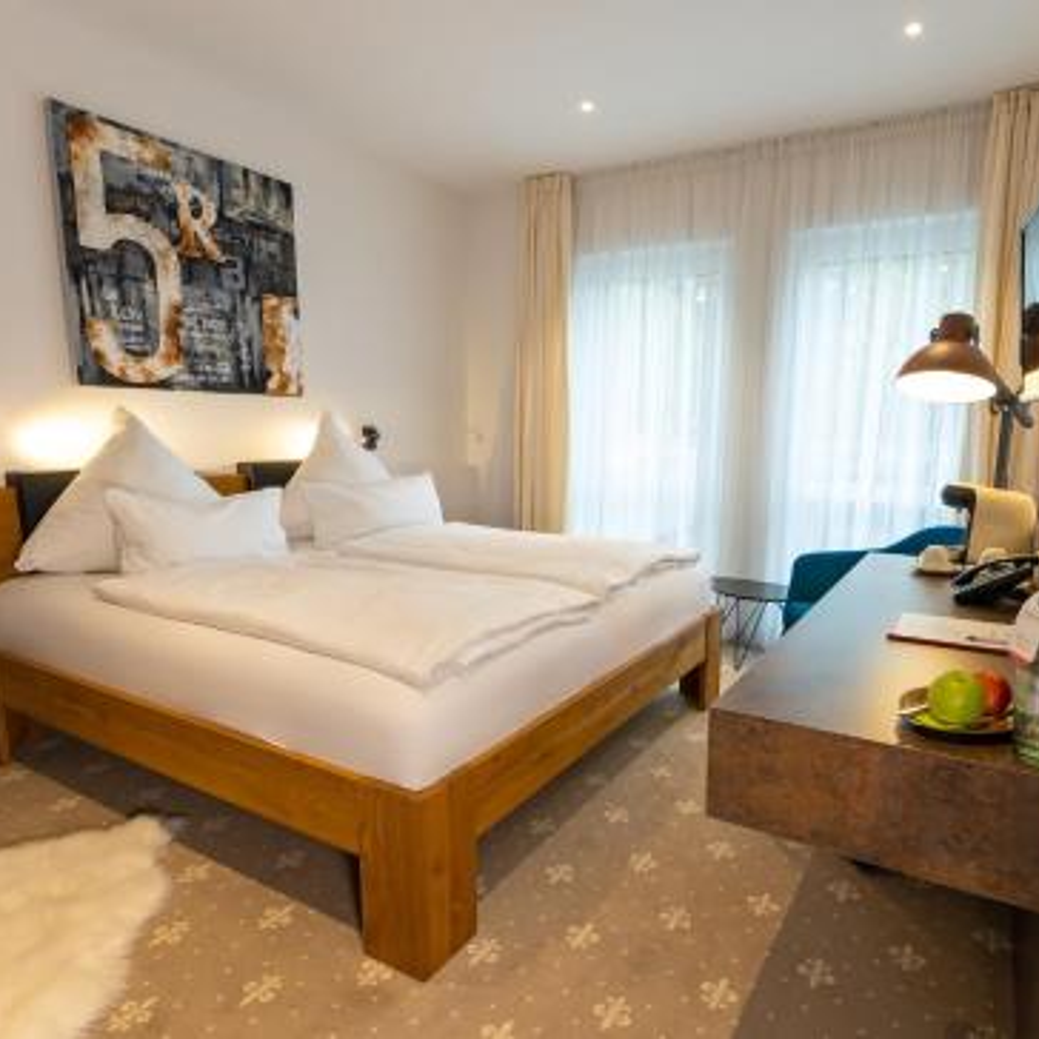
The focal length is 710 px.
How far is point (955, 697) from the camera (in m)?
1.021
